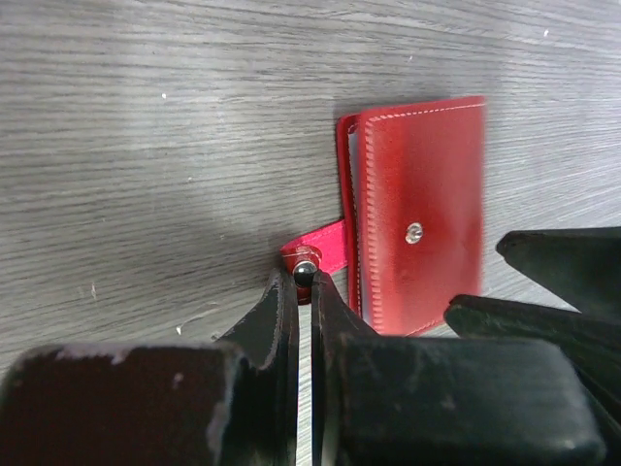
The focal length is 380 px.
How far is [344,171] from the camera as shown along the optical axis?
0.504 feet

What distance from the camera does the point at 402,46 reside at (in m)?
0.159

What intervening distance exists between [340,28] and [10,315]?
141 millimetres

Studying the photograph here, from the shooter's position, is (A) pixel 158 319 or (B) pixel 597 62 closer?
(A) pixel 158 319

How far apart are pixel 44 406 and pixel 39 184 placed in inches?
3.59

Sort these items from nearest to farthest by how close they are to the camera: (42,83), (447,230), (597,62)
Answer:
(42,83) → (447,230) → (597,62)

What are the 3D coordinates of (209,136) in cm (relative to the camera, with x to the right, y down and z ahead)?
(-3.3, -3.2, 12.3)

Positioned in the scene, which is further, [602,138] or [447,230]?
[602,138]

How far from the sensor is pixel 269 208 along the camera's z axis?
143 millimetres

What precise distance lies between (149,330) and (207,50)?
0.303ft

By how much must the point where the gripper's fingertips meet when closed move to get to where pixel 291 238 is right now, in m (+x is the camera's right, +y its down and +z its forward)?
(-0.005, -0.017, 0.002)

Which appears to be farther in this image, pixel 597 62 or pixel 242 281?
pixel 597 62

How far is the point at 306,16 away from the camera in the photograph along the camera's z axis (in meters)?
0.132

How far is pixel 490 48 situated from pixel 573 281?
120 mm

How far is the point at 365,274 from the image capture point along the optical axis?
0.161 meters

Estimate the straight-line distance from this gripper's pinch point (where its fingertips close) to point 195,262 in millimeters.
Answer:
42

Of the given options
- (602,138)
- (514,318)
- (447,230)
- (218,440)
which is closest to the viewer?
(218,440)

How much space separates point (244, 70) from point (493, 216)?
6.97 inches

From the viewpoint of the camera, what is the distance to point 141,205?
117 mm

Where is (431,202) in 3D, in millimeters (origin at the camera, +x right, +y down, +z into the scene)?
(52, -14, 166)

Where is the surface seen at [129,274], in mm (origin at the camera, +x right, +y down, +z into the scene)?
(-58, 12, 120)

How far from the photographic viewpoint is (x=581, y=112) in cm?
26.4

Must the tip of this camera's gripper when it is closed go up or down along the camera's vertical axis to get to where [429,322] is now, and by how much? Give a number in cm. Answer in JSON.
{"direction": "down", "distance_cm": 2.4}

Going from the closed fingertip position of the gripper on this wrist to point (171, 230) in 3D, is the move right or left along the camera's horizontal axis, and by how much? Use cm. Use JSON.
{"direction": "left", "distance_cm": 4.2}

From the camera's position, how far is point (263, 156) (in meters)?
0.136

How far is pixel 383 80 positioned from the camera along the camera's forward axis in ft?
0.519
